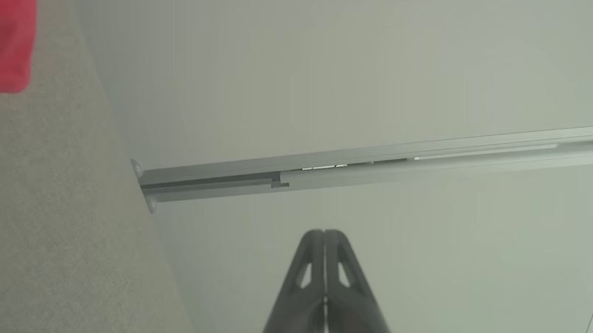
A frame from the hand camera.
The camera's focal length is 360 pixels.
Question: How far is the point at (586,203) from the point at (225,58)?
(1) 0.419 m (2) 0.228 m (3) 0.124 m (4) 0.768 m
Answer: 4

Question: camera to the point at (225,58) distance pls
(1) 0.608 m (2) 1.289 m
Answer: 1

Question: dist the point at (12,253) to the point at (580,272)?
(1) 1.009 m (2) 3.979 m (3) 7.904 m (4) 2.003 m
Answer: 1

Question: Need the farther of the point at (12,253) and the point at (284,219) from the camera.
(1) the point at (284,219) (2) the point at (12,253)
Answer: 1

